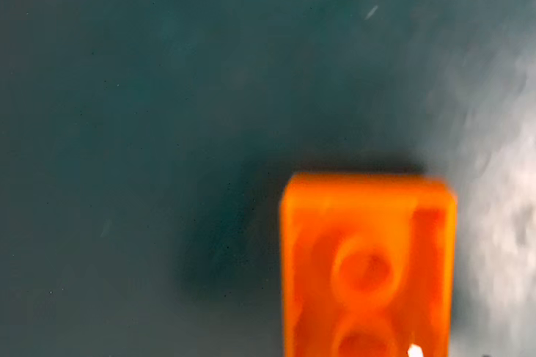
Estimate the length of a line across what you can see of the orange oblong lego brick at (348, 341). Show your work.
Actual size ≈ 3.1 cm
Edges: (284, 338), (448, 347)
Size in the image = √((448 - 284)² + (347 - 338)²) = 164 px
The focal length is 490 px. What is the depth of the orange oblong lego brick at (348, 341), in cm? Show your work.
Distance = focal length × actual size / size in the image = 490 × 3.1 / 164 = 9.3 cm
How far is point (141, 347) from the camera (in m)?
0.115
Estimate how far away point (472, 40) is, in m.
0.097
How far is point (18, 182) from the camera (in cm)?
10.9
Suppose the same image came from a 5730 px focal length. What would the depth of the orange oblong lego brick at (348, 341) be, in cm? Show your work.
Distance = focal length × actual size / size in the image = 5730 × 3.1 / 164 = 108.3 cm
